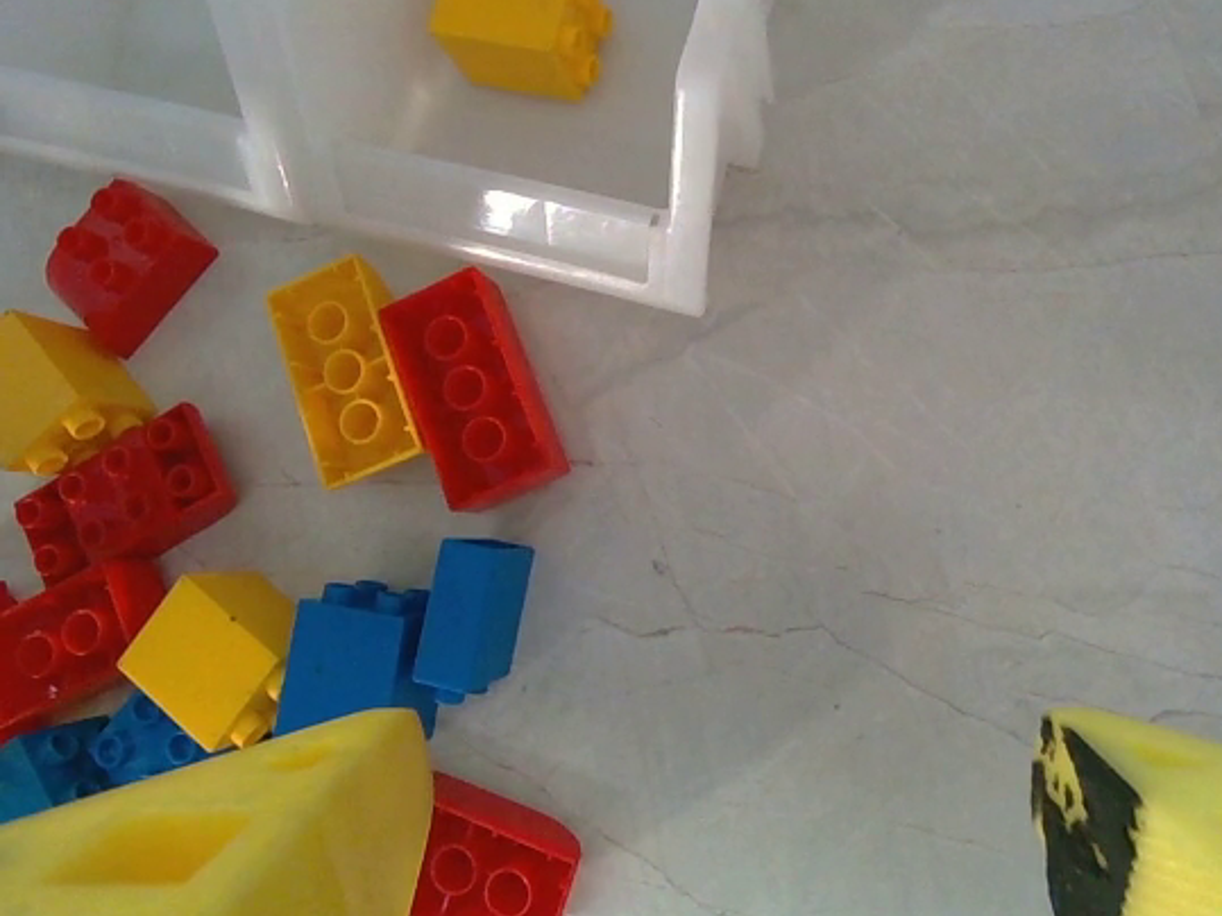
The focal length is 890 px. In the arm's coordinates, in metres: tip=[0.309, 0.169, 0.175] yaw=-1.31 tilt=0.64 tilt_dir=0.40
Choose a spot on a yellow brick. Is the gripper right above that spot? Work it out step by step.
Yellow brick: pixel (522, 14)
Where the gripper would land: (790, 643)
Offset right in the image ≈ -0.068 m
Offset up in the image ≈ 0.175 m
Image right, in the arm's axes = (cos(yaw), sin(yaw)) = (cos(-1.31), sin(-1.31)) = (0.258, -0.966)
Image up, in the arm's axes = (-sin(yaw), cos(yaw)) = (0.966, 0.258)
Move = offset right * image right + offset up * image up = -0.068 * (0.258, -0.966) + 0.175 * (0.966, 0.258) = (0.152, 0.111) m
Target = tip + move = (0.309, 0.169) + (0.152, 0.111) = (0.461, 0.280) m
Distance to move = sqrt(0.152^2 + 0.111^2) = 0.188 m
Lined up (within 0.02 m)? 0.188 >= 0.02, so no
